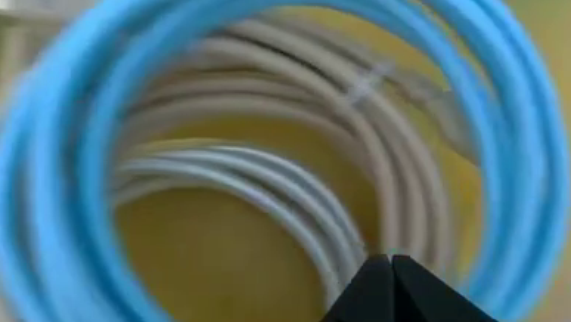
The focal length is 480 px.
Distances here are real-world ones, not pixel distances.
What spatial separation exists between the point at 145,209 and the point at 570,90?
18.0 centimetres

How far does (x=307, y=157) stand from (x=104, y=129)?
75 mm

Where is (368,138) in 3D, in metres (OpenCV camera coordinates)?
(0.027, -0.007, 0.156)

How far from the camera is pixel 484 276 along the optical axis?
12.8cm

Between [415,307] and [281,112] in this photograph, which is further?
[281,112]

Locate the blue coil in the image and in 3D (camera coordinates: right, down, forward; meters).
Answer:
[515,285], at (0.065, 0.035, 0.125)

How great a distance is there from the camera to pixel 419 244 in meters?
0.150

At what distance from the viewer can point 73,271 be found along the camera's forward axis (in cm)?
12.2

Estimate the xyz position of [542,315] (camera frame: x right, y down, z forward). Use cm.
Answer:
(10.3, 6.2, 17.7)

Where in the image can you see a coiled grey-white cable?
(236, 183)

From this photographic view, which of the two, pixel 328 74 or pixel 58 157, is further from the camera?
pixel 328 74

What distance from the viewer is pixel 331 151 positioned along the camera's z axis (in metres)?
0.181

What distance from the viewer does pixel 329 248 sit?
0.167m

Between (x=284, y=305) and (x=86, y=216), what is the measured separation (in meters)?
0.081

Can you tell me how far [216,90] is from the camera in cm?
16.3

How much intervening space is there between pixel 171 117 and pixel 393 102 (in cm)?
7.2

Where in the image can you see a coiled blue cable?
[309,6]

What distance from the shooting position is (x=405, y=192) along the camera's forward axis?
0.156 m

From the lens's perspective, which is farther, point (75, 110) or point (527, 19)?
point (527, 19)

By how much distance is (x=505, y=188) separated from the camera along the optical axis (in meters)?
0.133
